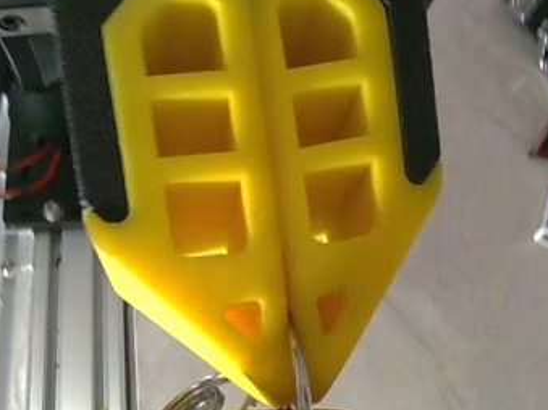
Report the depth value at point 406,117. Measure in centimeters. No need to be exact.
Around 9 cm
How far apart, point to point, are point 411,108 and point 162,37 (centimeters)? No need to be exact.
Around 4 cm
Along the viewing direction, how far away is point 162,37 (centimeters)? No need to be exact.
Around 9 cm
How far apart are point 160,196 and point 353,125 in real space, point to point (centimeters)? No need to be exact.
Around 3 cm
From the camera, how far is point 68,399 (centimeters)? No need to be exact.
Around 39 cm
How much distance separates the camera from point 54,341 (centimeters)? No need to be exact.
Around 41 cm
If I'm looking through this camera, how far away is point 411,108 (centimeters)? No need to be exact.
Around 9 cm
